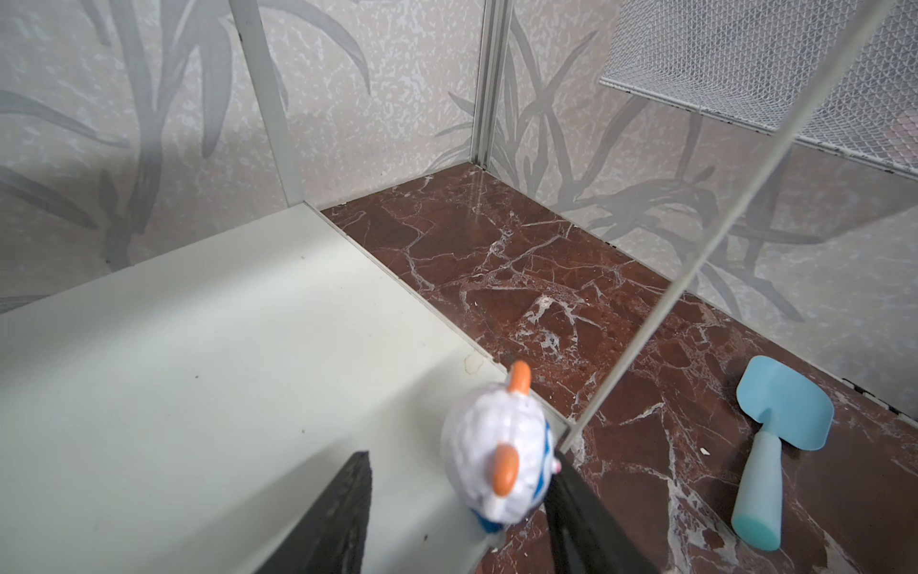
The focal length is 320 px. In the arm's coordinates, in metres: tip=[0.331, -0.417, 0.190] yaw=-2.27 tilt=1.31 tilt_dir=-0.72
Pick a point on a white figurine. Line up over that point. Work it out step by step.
White figurine: at (495, 441)
Spot straight below the gripper: (454, 472)
Gap right in the picture ~ 0.006 m
Gap up in the picture ~ -0.005 m, after correcting for the viewing angle (in raw pixels, the point is above the landing spot)
Picture right, in the arm's axes = (cos(yaw), sin(yaw)) = (cos(-2.27), sin(-2.27)) = (-0.644, -0.765)
Picture up, in the arm's axes = (-sin(yaw), cos(yaw)) = (0.765, -0.644)
Move = gap right * picture right + gap up * picture up = 0.006 * (-0.644, -0.765) + (-0.005) * (0.765, -0.644) = (-0.008, -0.001) m
New position = tip + move = (0.331, -0.417) + (-0.008, -0.001) = (0.323, -0.418) m
Distance to move = sqrt((-0.008)**2 + (-0.001)**2) = 0.008 m
Lined up before the move (within 0.02 m)? 0.008 < 0.02, so yes
